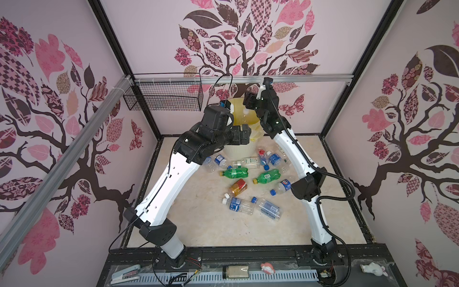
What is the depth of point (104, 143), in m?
0.752
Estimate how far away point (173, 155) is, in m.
0.432
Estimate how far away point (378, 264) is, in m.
0.728
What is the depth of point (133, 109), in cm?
88.1
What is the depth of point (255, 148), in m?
1.109
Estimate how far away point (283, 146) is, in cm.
62.8
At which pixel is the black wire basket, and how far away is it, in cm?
(165, 92), 96.2 cm
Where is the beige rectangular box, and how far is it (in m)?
(233, 272), 0.690 m
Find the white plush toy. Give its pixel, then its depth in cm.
(374, 268), 70.5 cm
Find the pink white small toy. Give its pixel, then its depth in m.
(267, 267), 0.684 m
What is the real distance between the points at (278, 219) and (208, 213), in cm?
35.0
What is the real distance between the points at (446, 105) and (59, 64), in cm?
125.5
